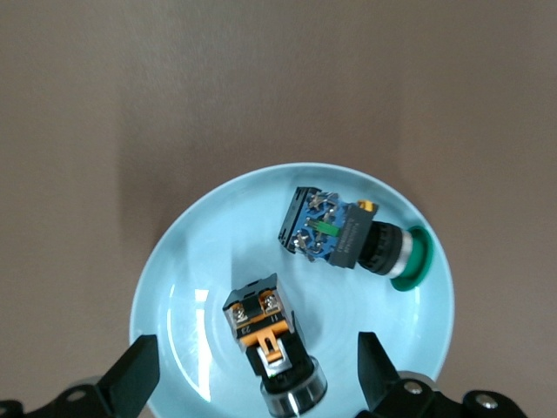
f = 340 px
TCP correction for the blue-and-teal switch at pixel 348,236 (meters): right: 0.044, up: 0.050
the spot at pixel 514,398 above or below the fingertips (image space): below
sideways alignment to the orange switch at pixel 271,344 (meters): right: 0.005
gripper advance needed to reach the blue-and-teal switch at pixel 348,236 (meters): 0.010
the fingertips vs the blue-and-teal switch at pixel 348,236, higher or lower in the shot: lower
